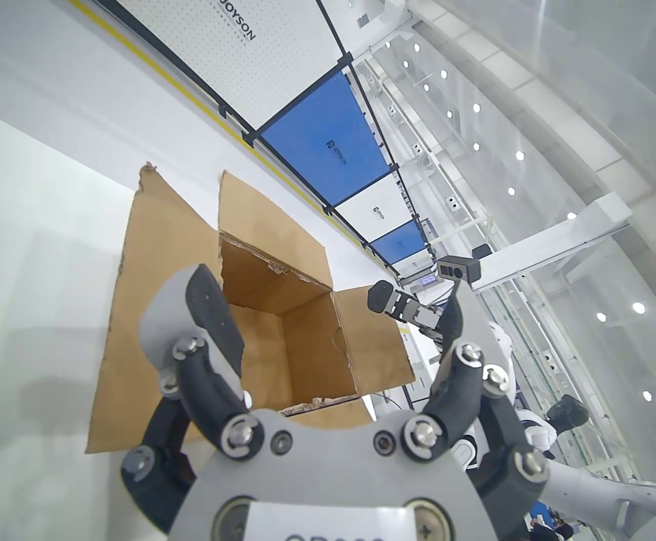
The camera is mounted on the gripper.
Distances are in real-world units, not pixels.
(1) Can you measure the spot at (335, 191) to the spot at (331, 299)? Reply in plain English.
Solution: Straight-line distance, the spot at (335, 191) to the spot at (331, 299): 2.89 m.
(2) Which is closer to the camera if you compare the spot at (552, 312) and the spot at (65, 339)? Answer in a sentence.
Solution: Of the spot at (552, 312) and the spot at (65, 339), the one in front from the camera's view is the spot at (65, 339).
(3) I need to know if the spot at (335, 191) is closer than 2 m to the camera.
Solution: no
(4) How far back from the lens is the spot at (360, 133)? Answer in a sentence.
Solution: The range from the camera to the spot at (360, 133) is 2.58 m.
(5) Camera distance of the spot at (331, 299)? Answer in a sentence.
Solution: The depth at the spot at (331, 299) is 0.55 m.
